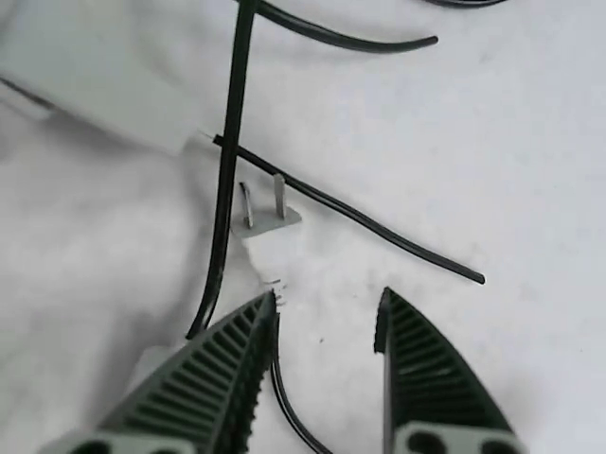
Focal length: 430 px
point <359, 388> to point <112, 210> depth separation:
0.054 m
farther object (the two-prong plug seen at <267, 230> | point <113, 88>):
the two-prong plug seen at <267, 230>
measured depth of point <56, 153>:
0.148 m
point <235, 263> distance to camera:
0.176 m
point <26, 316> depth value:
0.157 m
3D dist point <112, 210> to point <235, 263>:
0.051 m
